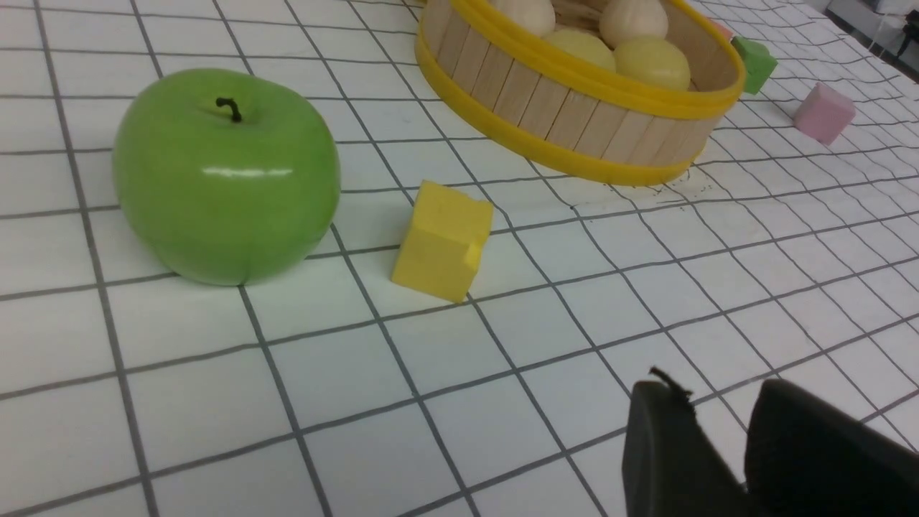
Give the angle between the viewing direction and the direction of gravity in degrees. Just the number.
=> 49
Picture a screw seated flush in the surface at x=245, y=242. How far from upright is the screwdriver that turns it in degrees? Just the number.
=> 87
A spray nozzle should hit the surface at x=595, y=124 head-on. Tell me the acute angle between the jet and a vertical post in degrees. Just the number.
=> 87
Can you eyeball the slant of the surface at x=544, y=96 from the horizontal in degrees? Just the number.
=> 89
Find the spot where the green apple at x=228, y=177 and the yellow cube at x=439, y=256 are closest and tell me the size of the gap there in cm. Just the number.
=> 3.3
